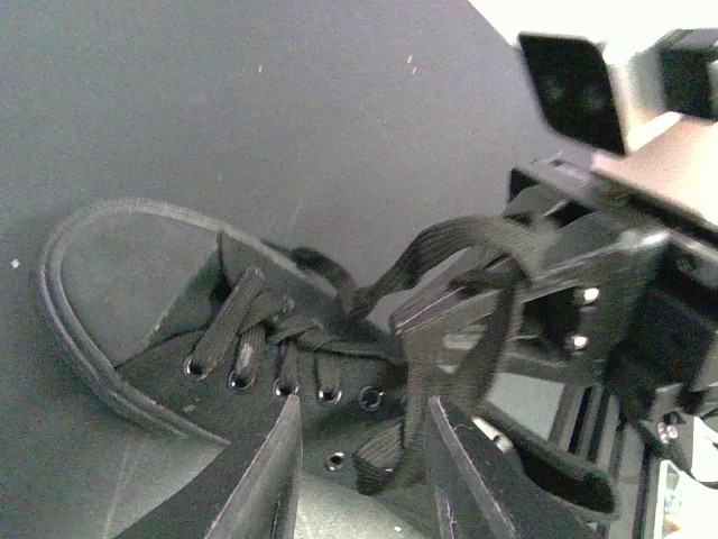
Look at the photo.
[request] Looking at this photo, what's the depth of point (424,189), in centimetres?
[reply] About 33.1 cm
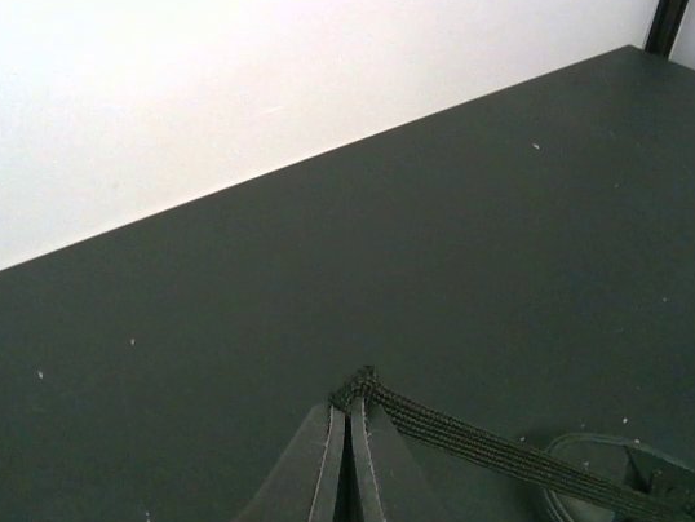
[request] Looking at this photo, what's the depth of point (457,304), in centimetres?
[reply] About 47.0 cm
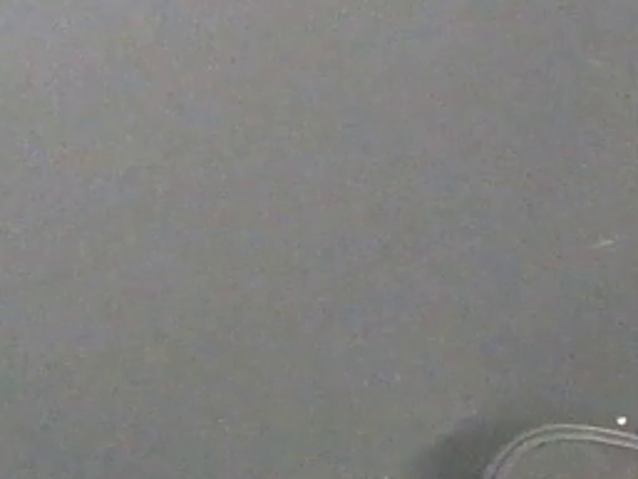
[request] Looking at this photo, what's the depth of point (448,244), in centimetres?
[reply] About 41.5 cm
